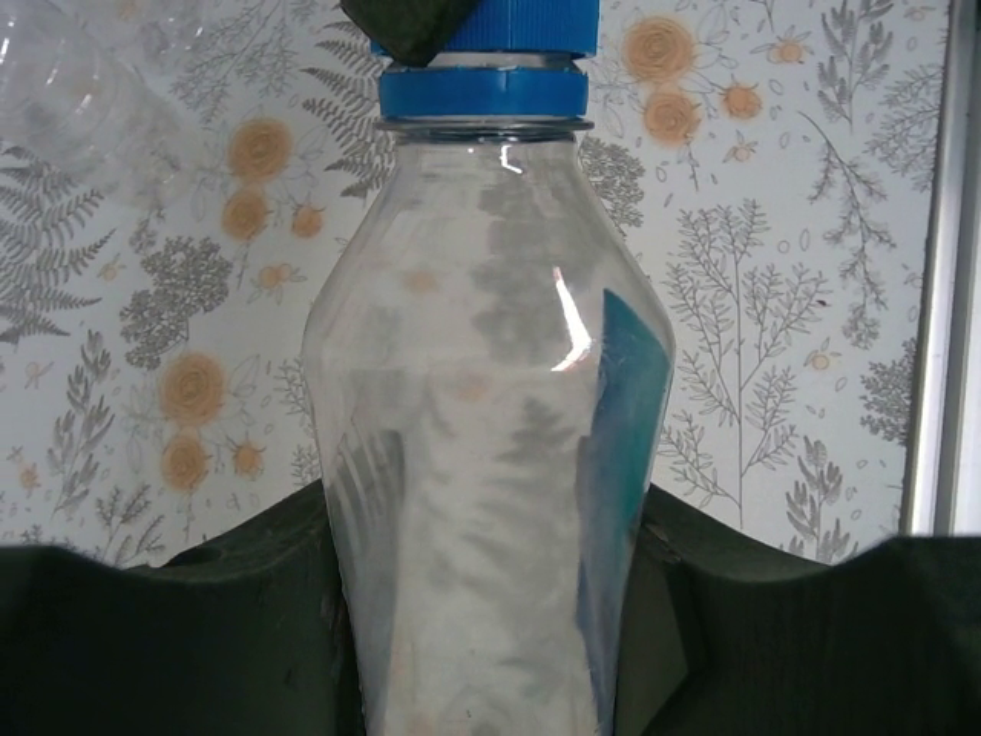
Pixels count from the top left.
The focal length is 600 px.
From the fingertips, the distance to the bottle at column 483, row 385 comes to 8 centimeters.
